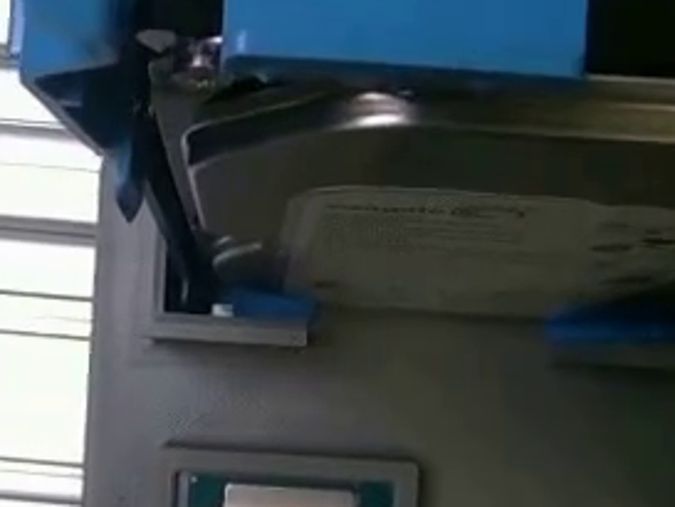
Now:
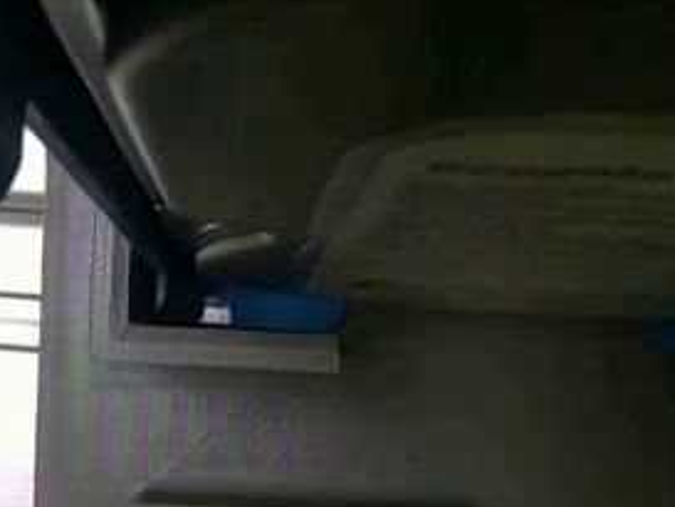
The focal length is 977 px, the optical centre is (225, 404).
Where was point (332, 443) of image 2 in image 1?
[307, 407]
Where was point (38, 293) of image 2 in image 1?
[90, 296]
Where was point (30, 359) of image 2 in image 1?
[83, 345]
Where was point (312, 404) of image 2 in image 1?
[292, 378]
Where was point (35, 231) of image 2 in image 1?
[88, 250]
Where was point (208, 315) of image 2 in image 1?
[217, 311]
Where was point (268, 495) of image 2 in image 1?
[259, 446]
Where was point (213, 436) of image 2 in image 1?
[219, 401]
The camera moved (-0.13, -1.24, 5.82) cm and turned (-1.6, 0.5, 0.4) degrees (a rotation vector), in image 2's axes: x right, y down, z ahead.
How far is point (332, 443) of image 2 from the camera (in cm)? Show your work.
Match in image 1: (307, 407)
Lens distortion: small
Corrected for the turn = (307, 407) rotated by (1.6, -0.5, -0.4) degrees = (298, 379)
Disparity in y = 379 - 443 = -64 px
Pixels from centre = 379 - 404 = -25 px
Depth = (focal length * move down - pixels from centre * move ahead) / disparity = (977 * (-1.24) - (-25) * 5.82) / (-64) = (-1211.48 - (-145.5)) / (-64) = -1065.98 / (-64) = 16.7 cm
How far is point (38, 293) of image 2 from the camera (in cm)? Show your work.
Match in image 1: (90, 296)
Lens distortion: small
Corrected for the turn = (90, 296) rotated by (1.6, -0.5, -0.4) degrees = (80, 269)
Disparity in x = 80 - 38 = 42 px
Pixels from centre = 80 - 225 = -145 px
Depth = (focal length * move right - pixels from centre * move ahead) / disparity = (977 * (-0.13) - (-145) * 5.82) / 42 = (-127.01 - (-843.9)) / 42 = 716.89 / 42 = 17.1 cm
